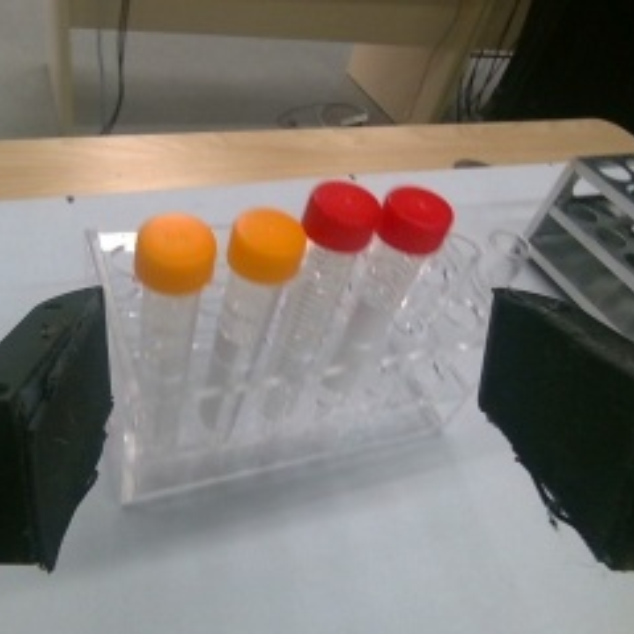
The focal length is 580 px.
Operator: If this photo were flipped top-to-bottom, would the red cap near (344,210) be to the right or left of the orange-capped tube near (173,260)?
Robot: right
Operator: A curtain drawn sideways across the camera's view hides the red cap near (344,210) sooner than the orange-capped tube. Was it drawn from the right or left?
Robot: right
